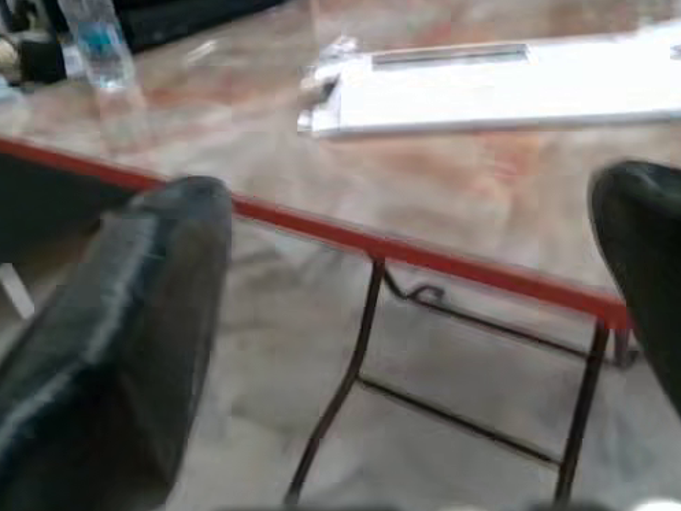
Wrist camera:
Can you estimate how far the surface at 444,102 is from the box located at 500,88, in inches? Leave out the unit.
1.8
How much further away from here is the surface at 444,102 than the surface at 536,203, in inches? Leave out the unit.
4.3
is the box located at 500,88 further away than 8 inches from cam
True or false?
true
Tell me the distance between the camera and the surface at 315,141. In inches, please. Leave out the unit.
15.8
What's the z-distance of the surface at 484,245 from the camera, in inches? Leave out the unit.
10.7
How far is it from the surface at 315,141 over to the surface at 517,233, in inches? Leave out the unit.
7.1
Report the depth value at the surface at 517,233. In inches, please. Leave out the unit.
10.9
Estimate the distance that separates the surface at 128,456 and the surface at 484,245. In inches, please. Leave out the unit.
8.9
